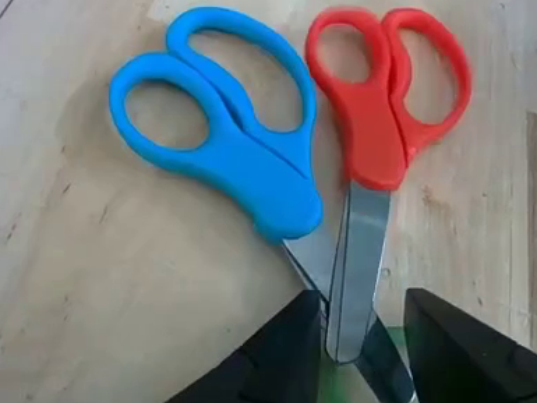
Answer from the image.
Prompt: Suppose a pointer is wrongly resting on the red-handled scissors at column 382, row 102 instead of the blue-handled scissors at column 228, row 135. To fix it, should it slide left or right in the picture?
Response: left

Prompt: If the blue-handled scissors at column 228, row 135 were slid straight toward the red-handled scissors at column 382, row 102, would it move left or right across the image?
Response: right

